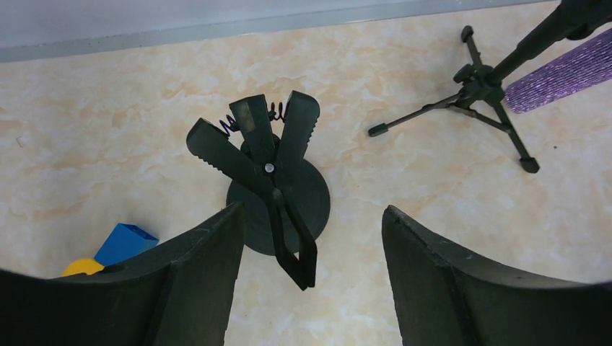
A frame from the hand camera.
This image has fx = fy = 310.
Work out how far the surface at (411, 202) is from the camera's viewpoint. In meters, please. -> I'd estimate 0.348 m.
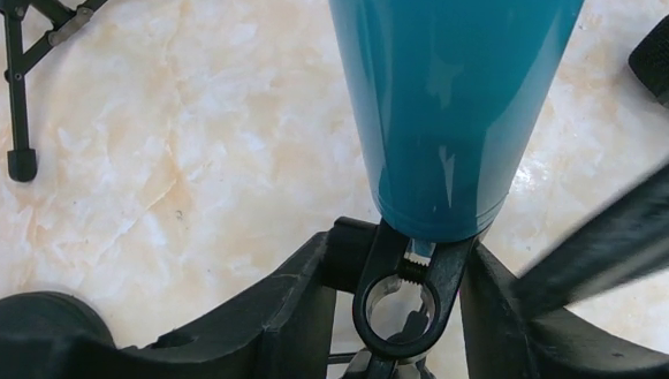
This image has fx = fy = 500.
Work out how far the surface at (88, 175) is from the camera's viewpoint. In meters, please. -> I'd estimate 0.351 m.
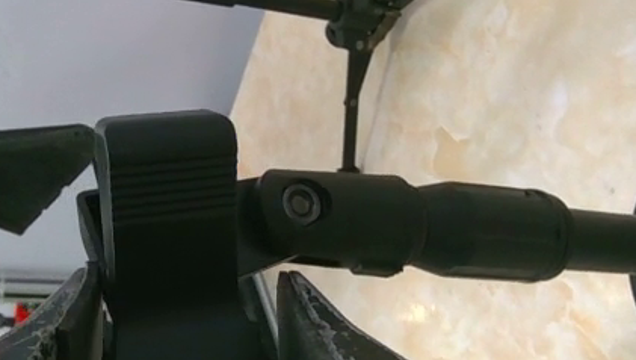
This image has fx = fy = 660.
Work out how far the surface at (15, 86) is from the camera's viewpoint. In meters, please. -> I'd estimate 0.665 m.
